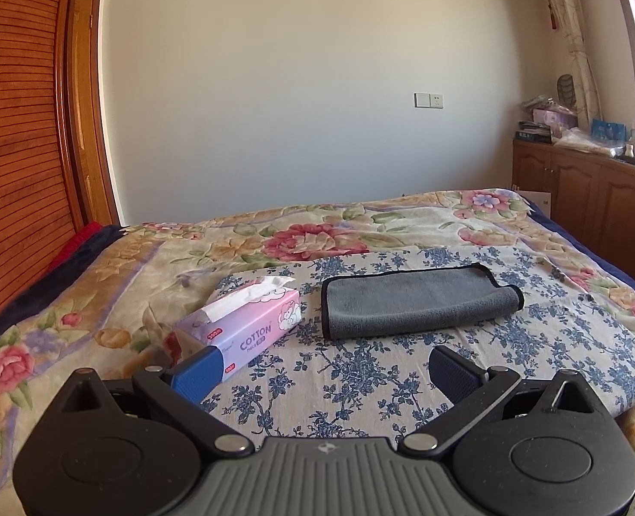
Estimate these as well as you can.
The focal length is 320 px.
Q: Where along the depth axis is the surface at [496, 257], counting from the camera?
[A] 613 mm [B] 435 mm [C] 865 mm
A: A
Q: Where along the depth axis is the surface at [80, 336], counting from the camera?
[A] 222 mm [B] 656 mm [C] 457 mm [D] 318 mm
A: C
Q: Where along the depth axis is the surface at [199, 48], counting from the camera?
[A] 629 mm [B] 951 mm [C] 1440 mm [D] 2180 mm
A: C
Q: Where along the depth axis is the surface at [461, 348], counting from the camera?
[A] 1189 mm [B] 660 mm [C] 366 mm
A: C
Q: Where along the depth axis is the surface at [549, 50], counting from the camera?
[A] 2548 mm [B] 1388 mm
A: B
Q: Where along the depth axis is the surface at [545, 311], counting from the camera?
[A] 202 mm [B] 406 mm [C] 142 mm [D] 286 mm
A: B
